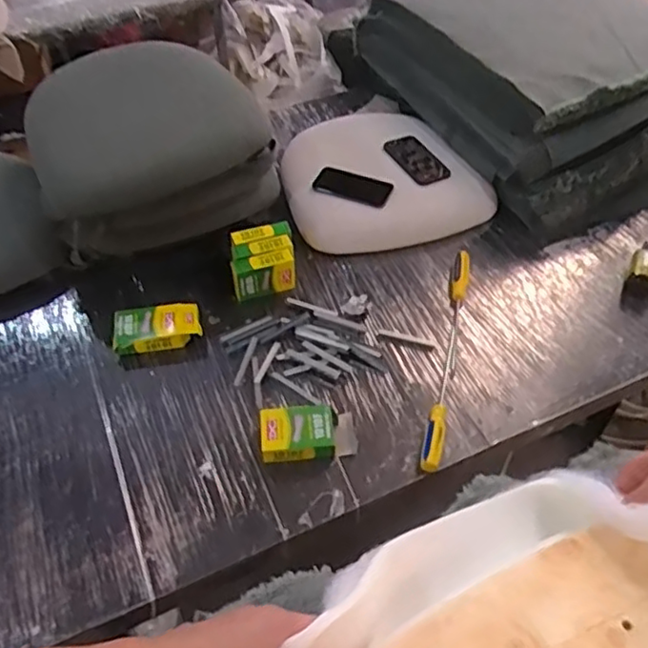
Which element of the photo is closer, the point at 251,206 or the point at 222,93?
the point at 222,93

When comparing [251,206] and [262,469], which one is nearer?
[262,469]

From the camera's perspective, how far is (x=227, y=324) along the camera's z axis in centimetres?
120.1

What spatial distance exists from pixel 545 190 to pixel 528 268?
0.547ft

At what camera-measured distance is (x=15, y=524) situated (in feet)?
3.095

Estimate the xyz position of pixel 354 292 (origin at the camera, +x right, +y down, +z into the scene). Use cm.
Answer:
(5.9, -6.1, 123.4)

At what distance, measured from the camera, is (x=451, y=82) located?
58.11 inches

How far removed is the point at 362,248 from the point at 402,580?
852 mm

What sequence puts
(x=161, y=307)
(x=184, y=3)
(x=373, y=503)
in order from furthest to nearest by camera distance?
(x=184, y=3), (x=161, y=307), (x=373, y=503)

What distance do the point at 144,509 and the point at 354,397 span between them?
367 mm

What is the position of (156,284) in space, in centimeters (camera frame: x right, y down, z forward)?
(-35.6, -8.4, 137.9)

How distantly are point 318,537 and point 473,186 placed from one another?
0.790 metres

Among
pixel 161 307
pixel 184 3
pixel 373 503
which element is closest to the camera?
pixel 373 503

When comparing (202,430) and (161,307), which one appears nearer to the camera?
(202,430)

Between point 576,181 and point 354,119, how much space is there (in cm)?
55.5

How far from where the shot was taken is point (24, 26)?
218.1 cm

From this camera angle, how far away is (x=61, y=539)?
93.0cm

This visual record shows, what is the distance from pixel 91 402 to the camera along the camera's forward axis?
111.6 centimetres

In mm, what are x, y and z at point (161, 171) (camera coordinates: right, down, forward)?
(-296, -279, 1181)

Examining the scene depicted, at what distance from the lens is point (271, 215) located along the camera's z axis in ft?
4.479

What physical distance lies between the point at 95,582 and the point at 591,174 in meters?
1.155

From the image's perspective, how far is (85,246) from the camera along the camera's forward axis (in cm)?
125.7

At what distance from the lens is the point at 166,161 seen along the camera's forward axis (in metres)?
1.178
